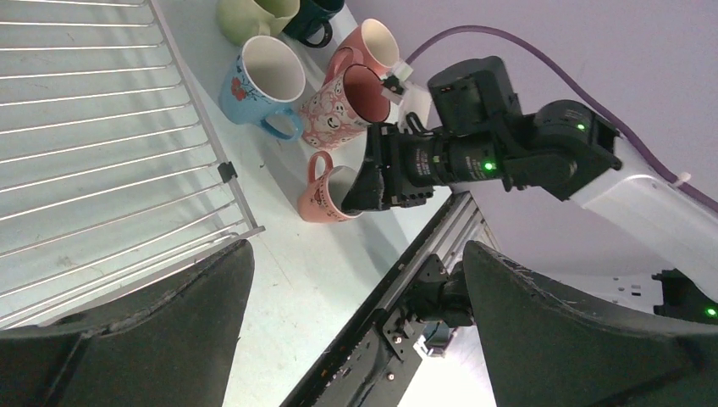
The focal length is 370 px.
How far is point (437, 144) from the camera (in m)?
0.38
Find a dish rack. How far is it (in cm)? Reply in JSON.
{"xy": [123, 203], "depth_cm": 37.5}
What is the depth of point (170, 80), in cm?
44.0
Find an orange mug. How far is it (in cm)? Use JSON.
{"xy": [328, 188], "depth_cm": 45.0}
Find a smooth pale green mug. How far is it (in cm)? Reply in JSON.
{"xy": [247, 17], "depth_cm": 46.0}
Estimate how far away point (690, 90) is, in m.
0.53
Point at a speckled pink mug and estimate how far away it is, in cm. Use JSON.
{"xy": [347, 105], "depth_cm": 47.0}
